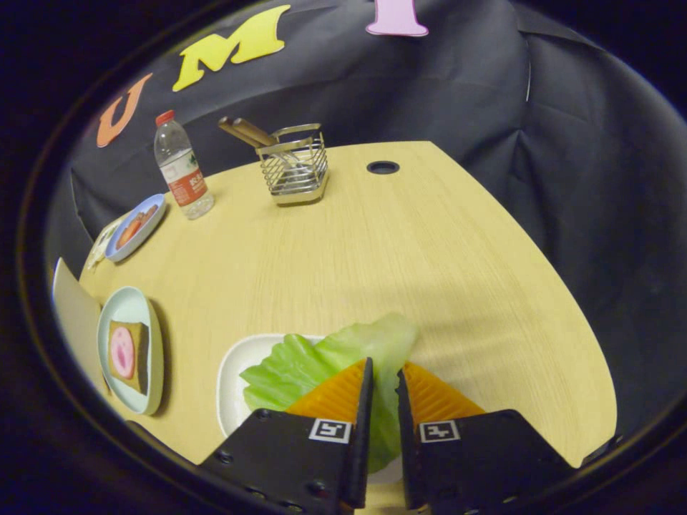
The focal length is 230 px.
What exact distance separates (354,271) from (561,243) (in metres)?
0.64

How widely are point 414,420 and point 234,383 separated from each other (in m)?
0.14

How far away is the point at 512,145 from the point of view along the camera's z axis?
484 mm

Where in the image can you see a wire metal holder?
(293, 168)

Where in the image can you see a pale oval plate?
(128,310)

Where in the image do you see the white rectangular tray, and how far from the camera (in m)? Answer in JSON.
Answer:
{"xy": [233, 385], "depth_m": 0.135}

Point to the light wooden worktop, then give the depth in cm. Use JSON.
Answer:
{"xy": [383, 257], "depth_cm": 21.8}

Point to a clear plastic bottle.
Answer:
(182, 175)

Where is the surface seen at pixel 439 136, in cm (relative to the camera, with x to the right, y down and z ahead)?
(25.6, -41.1, 54.0)

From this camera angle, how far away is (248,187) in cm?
39.1

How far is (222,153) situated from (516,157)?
88.3cm

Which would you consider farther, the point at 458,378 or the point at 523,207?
the point at 523,207

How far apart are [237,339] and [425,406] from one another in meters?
0.16

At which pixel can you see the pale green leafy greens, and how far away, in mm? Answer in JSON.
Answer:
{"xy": [324, 362], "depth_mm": 138}

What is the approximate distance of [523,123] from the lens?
0.41 metres

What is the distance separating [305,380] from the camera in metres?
0.13

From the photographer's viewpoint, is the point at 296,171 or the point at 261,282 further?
the point at 296,171

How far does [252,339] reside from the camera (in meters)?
0.16

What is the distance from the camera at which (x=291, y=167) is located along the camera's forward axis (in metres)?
0.29

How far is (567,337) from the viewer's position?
0.11m

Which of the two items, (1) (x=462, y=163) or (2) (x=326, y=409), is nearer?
(2) (x=326, y=409)

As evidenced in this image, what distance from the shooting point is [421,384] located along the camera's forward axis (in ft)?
0.32

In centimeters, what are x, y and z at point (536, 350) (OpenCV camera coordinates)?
(14.0, 8.3, 11.3)
